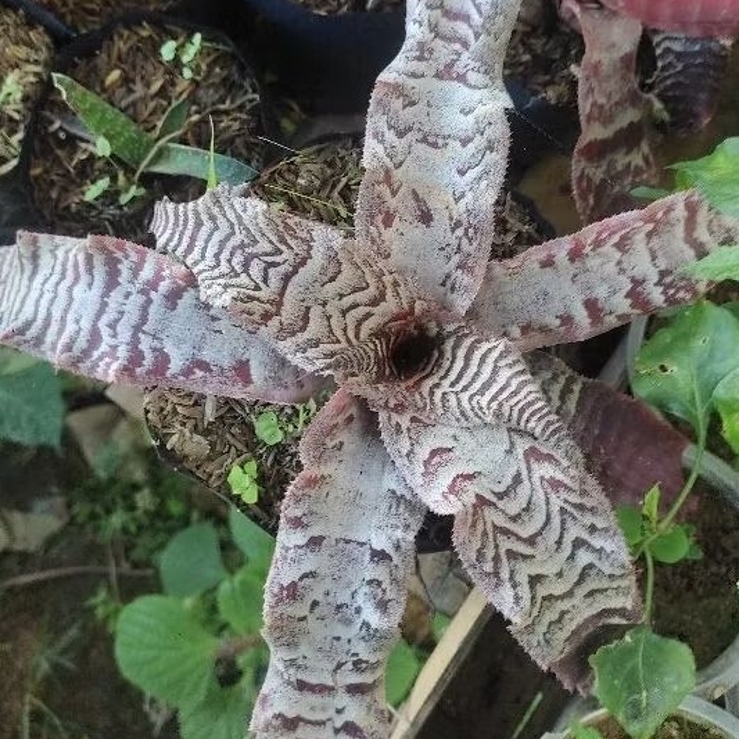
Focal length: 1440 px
The green ivy leaf at <165, 650> has a width of 2 inches.
Along the camera's viewing axis, the zebra-patterned leaf at <524, 533> is 22 inches out.
The actual length of the small green seedling at <144, 143> is close to 4 inches.
